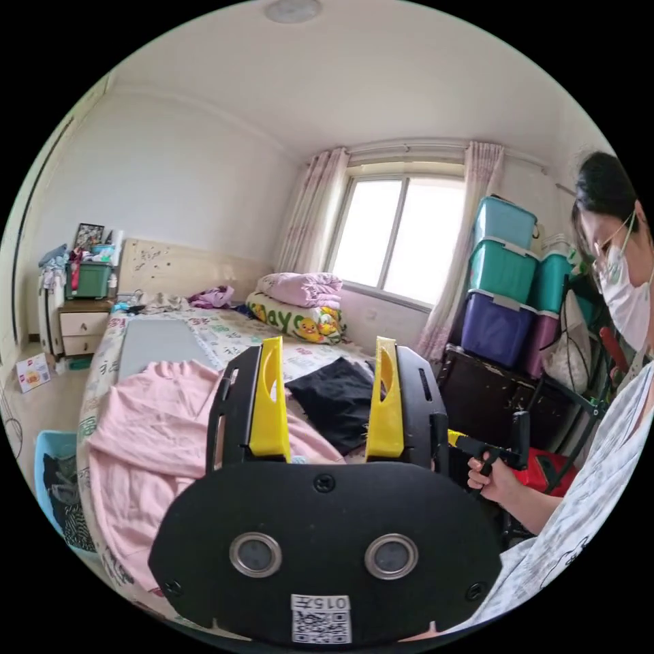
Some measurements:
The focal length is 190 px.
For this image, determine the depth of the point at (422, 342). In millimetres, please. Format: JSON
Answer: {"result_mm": 1459}
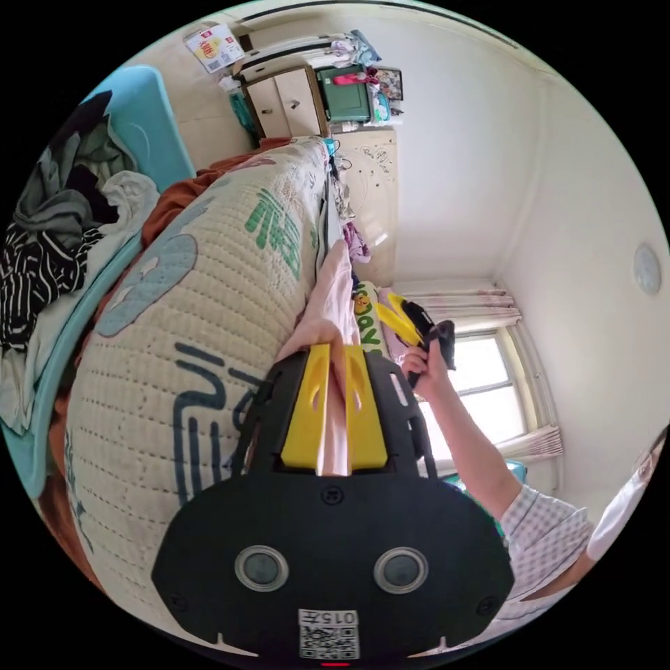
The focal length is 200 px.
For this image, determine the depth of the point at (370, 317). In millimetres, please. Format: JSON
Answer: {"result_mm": 1726}
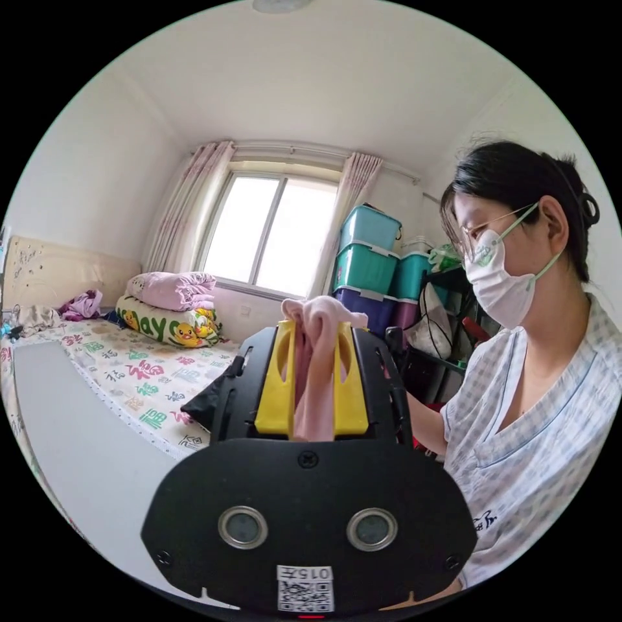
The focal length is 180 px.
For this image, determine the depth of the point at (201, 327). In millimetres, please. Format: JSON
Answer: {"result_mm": 1330}
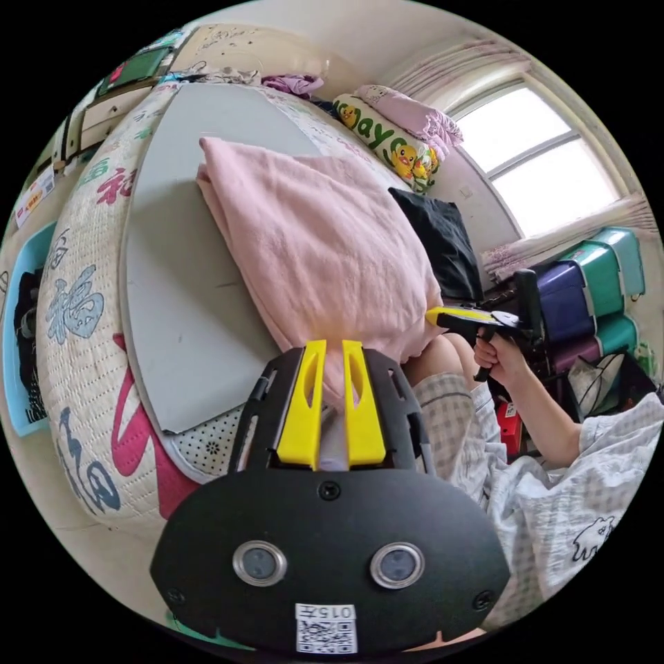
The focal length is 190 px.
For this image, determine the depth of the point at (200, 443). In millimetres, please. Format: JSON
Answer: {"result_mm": 114}
